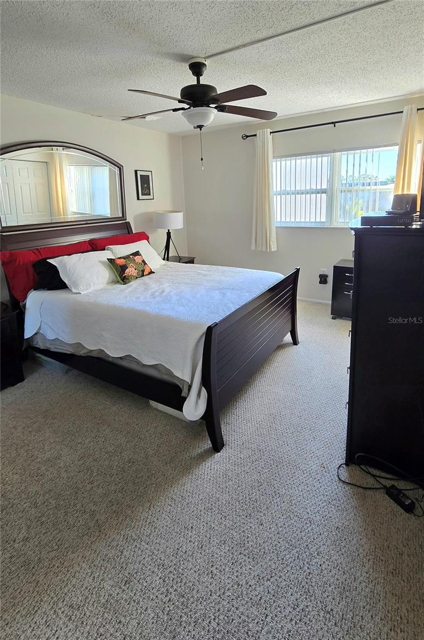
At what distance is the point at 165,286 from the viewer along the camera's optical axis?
3086 mm

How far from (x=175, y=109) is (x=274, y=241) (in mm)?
2698

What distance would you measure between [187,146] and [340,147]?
230 cm

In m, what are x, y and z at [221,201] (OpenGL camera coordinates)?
(0.14, 1.77, -5.23)

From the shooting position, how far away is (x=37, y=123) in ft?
11.2

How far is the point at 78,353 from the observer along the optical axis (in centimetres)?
282

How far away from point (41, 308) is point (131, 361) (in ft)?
3.64

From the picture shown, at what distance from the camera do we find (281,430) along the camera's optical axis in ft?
7.68

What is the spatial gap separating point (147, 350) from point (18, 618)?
1.41 meters

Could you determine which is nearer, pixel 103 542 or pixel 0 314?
pixel 103 542

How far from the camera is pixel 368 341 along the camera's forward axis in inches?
70.4

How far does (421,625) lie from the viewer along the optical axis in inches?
48.8

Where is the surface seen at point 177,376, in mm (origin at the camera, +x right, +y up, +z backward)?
(-212, -349, -2162)

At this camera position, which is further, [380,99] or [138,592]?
[380,99]

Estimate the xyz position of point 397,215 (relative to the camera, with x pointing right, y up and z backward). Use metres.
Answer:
(0.92, 0.52, -1.73)

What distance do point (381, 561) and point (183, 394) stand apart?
4.21 ft

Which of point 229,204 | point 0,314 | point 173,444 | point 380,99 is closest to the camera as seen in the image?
point 173,444

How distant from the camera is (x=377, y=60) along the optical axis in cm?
259

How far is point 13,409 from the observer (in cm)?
268

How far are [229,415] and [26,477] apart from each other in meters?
1.31

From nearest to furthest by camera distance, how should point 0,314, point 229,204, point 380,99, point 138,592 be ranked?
point 138,592
point 0,314
point 380,99
point 229,204

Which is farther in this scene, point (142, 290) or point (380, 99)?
point (380, 99)

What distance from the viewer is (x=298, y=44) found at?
2275 mm
